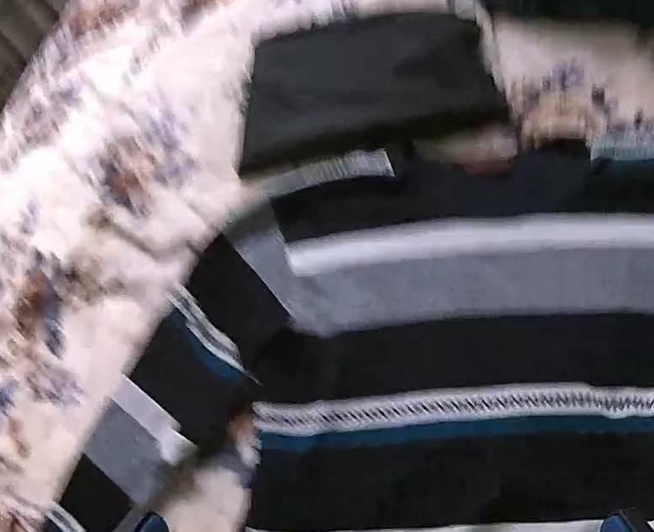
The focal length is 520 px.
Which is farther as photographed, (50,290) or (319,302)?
(50,290)

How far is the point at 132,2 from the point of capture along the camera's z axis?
3.307ft

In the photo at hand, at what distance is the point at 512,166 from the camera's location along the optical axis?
0.48m

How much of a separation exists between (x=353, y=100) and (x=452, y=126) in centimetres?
11.1

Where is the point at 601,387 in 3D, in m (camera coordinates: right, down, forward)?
(0.216, 0.090, 0.361)

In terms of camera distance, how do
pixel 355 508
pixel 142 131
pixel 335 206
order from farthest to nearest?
pixel 142 131 → pixel 335 206 → pixel 355 508

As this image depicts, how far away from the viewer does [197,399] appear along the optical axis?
46.3cm

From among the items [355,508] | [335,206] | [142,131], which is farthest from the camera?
[142,131]

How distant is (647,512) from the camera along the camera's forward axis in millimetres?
298

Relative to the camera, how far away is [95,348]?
1.799 ft

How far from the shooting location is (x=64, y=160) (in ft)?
2.53

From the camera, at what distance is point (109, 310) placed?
56.8cm

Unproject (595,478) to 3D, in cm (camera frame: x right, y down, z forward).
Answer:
(20.0, 15.3, 32.6)

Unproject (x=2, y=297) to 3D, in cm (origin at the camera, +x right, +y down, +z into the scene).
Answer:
(-48.5, 2.5, 67.2)

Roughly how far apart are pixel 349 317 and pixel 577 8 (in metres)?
0.47

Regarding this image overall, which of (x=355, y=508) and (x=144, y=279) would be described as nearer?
(x=355, y=508)

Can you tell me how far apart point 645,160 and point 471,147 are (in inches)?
6.89

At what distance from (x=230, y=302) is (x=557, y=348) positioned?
0.31 meters

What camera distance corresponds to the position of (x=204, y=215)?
0.58m

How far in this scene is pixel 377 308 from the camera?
457 millimetres

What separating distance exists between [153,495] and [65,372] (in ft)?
0.69

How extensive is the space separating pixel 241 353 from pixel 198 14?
658 mm
